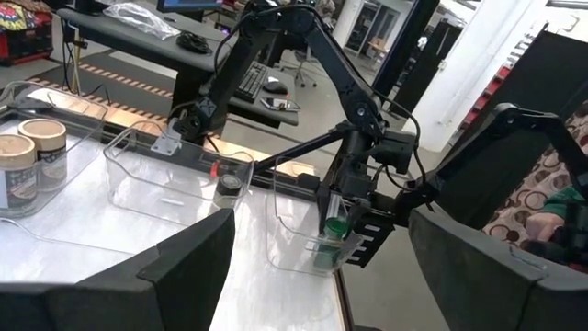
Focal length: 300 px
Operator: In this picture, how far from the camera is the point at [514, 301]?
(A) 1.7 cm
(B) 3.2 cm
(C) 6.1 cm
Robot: (C)
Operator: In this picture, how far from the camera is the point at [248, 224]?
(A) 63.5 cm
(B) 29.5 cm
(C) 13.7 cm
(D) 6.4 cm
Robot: (A)
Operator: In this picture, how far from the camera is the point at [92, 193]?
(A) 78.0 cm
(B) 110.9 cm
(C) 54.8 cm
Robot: (C)
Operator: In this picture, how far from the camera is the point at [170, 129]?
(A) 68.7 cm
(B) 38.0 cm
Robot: (A)
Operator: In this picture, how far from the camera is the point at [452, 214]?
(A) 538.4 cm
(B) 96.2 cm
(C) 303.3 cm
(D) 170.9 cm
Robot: (C)
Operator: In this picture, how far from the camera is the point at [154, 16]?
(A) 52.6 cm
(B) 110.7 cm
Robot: (B)
